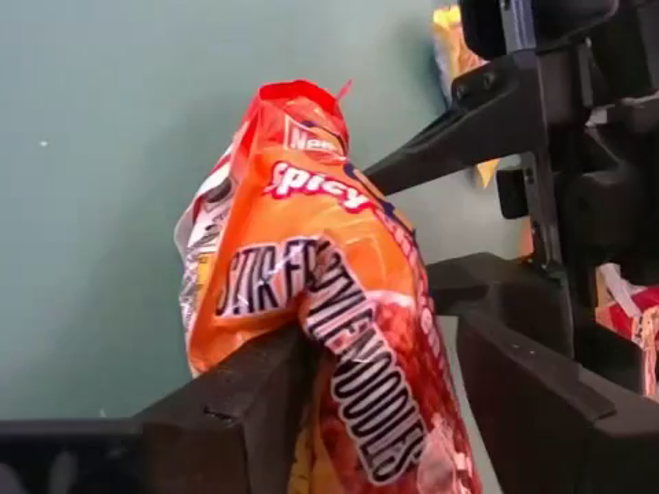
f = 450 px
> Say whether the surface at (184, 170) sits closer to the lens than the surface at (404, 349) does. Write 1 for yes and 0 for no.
0
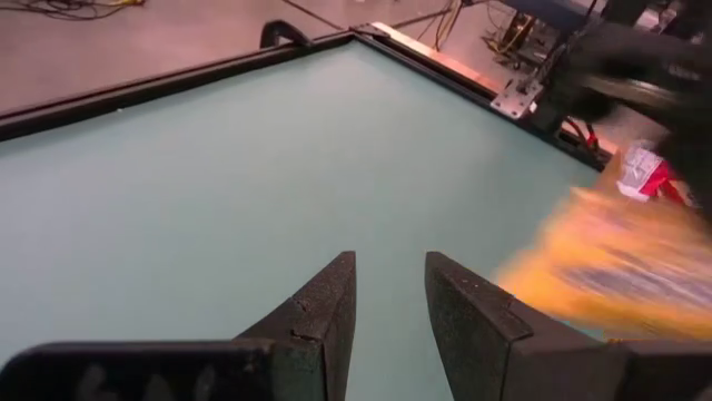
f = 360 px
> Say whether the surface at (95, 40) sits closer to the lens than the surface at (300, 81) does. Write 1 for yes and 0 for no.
0
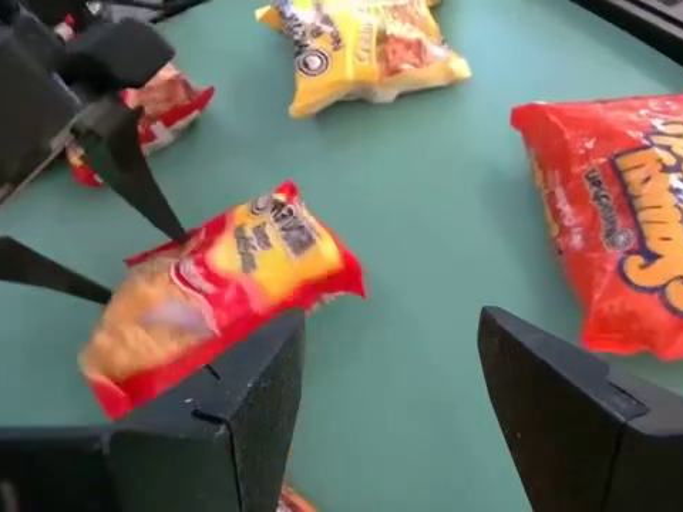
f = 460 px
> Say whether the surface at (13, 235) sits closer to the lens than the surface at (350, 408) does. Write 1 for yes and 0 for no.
0
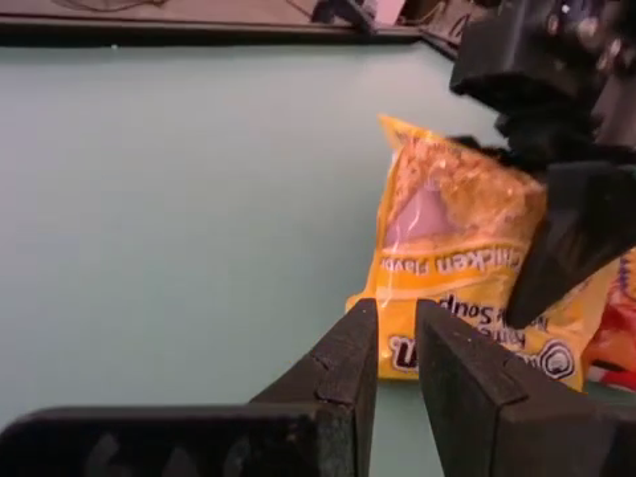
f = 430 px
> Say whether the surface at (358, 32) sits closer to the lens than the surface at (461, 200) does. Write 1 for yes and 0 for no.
0
